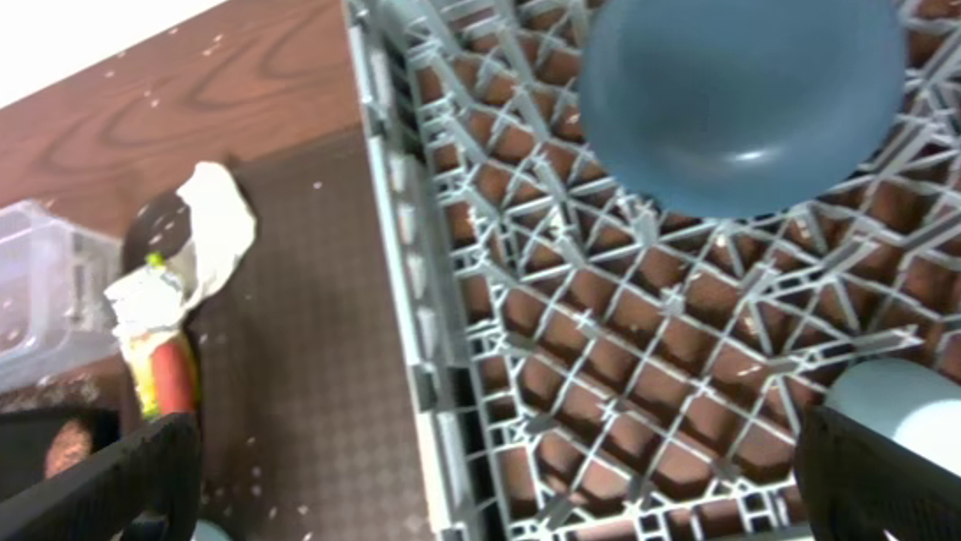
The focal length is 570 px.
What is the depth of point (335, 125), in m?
0.53
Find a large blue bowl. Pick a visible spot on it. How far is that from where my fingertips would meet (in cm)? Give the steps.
Where the fingertips would meet: pixel (503, 459), depth ≈ 9.5 cm
Large blue bowl: pixel (743, 67), depth ≈ 32.4 cm
Forward = object depth - fingertip depth = 32.4 - 9.5 = 22.9 cm
Right of the fingertips ≈ 13.6 cm
Down from the fingertips ≈ -13.8 cm
Total distance = √(forward² + right² + down²) = √(22.9² + 13.6² + (-13.8)²) = 30.0 cm
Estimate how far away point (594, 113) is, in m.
0.37
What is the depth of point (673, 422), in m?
0.39
